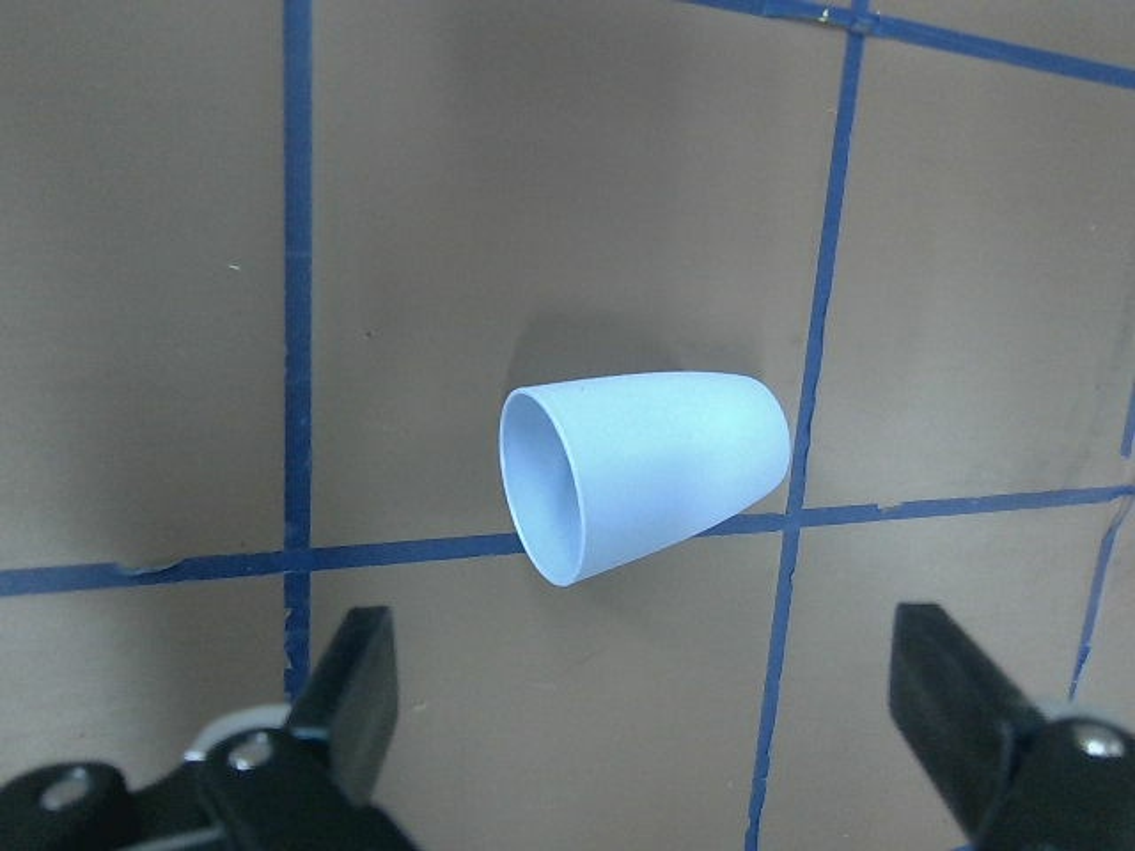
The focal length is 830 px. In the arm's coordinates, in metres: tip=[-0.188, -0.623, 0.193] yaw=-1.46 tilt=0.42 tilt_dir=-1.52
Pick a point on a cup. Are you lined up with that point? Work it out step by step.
Cup: pixel (621, 465)
Spot straight below the gripper: (419, 416)
Gap right in the image ≈ 0.056 m
Gap up in the image ≈ -0.009 m
Image right, in the arm's axes = (cos(yaw), sin(yaw)) = (cos(-1.46), sin(-1.46)) = (0.111, -0.994)
Image up, in the arm's axes = (-sin(yaw), cos(yaw)) = (0.994, 0.111)
Move = gap right * image right + gap up * image up = 0.056 * (0.111, -0.994) + (-0.009) * (0.994, 0.111) = (-0.003, -0.057) m
Target = tip + move = (-0.188, -0.623) + (-0.003, -0.057) = (-0.191, -0.680) m
Length of the move = sqrt((-0.003)^2 + (-0.057)^2) = 0.057 m
Lined up (within 0.02 m)? 0.057 >= 0.02, so no
